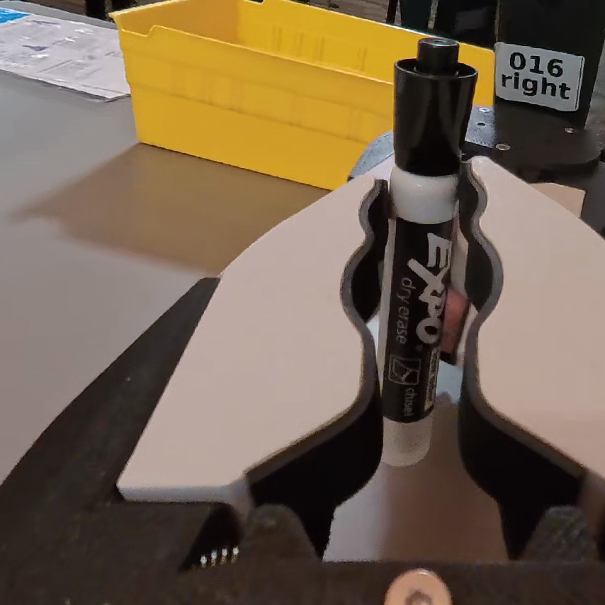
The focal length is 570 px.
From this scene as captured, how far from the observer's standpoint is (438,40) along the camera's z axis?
11.2 centimetres

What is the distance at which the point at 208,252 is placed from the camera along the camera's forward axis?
1.239 ft

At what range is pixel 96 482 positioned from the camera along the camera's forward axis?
75 mm

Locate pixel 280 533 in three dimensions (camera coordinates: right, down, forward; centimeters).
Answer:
(-0.1, 2.3, 6.5)

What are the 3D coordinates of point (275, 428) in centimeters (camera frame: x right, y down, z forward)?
(-0.2, 1.5, 7.5)

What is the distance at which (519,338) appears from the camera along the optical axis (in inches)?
3.11

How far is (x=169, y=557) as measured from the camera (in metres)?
0.066

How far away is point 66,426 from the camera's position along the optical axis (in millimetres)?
81

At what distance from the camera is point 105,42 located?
718mm

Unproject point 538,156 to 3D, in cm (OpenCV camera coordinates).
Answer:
(9.3, -5.8, 20.5)

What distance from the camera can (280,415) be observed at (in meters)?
0.077

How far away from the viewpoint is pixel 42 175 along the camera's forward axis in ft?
1.439
